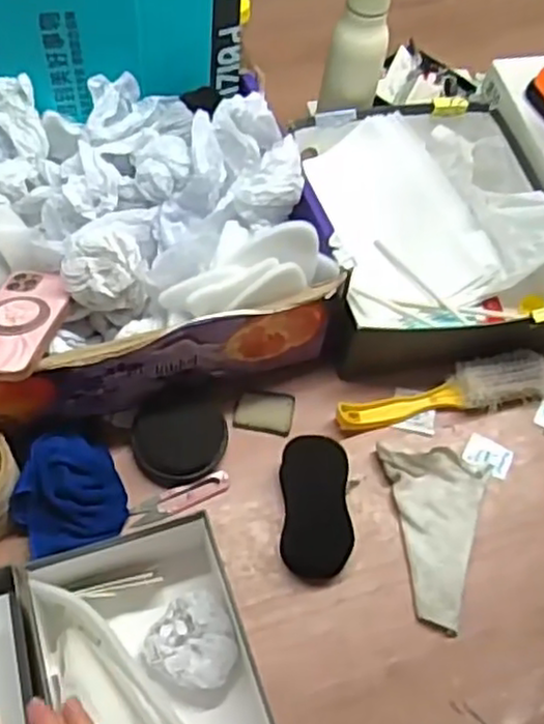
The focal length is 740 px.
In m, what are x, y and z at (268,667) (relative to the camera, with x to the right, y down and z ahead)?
(-0.003, 0.268, 0.647)

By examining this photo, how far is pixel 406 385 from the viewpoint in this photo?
2.611 feet

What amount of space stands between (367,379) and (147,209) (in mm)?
289

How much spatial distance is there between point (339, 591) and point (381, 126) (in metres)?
0.532

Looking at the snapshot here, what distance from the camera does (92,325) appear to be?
2.367 ft

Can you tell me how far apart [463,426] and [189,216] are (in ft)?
1.169

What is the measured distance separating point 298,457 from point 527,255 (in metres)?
0.335

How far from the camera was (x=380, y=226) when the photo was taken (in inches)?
34.23

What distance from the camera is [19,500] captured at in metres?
0.660

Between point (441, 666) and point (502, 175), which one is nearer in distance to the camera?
point (441, 666)

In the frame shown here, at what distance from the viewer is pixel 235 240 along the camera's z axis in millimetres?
668

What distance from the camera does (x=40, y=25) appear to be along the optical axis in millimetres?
679

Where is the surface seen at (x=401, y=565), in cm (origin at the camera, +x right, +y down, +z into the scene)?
(11.9, 18.8, 69.5)

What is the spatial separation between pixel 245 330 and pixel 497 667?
36.7 centimetres

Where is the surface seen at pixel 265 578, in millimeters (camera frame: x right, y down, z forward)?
(-6, 200, 684)

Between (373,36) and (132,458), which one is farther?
(373,36)

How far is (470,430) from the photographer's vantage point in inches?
30.78

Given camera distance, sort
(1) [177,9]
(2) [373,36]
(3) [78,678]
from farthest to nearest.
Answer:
1. (2) [373,36]
2. (1) [177,9]
3. (3) [78,678]

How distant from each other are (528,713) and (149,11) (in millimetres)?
713

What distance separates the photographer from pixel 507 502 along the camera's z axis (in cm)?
73.7

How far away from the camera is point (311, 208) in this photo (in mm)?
723

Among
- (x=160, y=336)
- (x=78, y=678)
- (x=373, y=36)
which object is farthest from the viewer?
(x=373, y=36)

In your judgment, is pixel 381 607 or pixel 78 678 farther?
pixel 381 607
